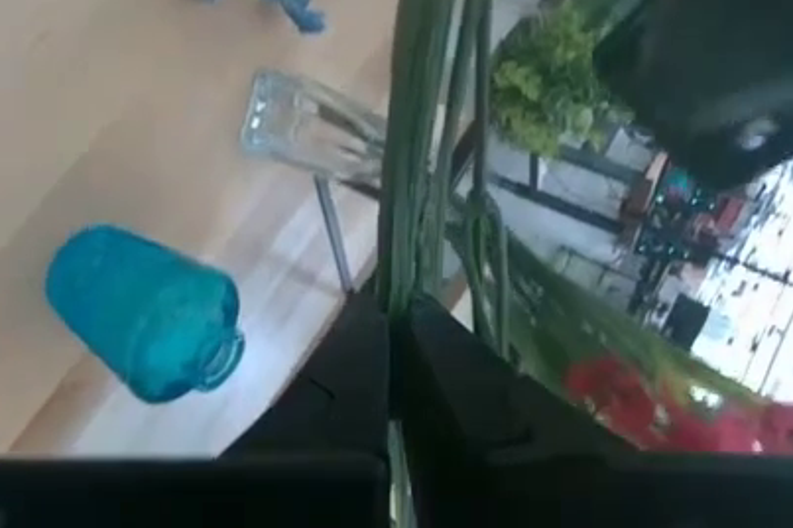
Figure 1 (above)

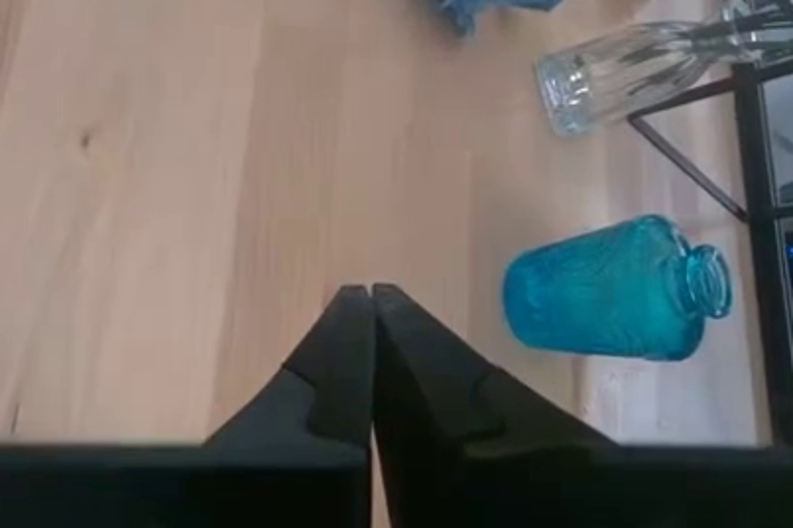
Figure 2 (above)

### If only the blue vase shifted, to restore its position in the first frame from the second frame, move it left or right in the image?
left

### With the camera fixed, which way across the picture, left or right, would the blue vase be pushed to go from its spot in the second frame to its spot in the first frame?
left

